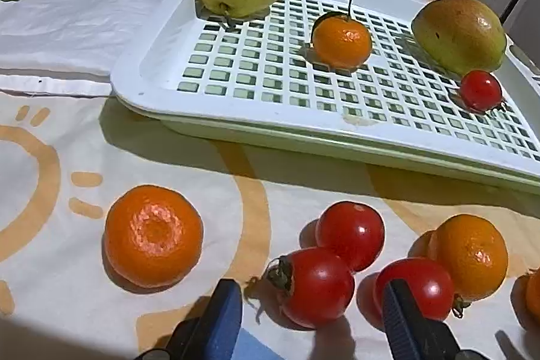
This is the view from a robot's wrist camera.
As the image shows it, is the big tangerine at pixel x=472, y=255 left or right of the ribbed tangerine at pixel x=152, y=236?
right

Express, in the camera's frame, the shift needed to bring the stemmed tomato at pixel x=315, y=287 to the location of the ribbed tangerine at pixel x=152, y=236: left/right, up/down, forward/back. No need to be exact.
2 in to the left; 1 in up; 0 in back

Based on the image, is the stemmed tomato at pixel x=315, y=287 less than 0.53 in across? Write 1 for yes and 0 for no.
0

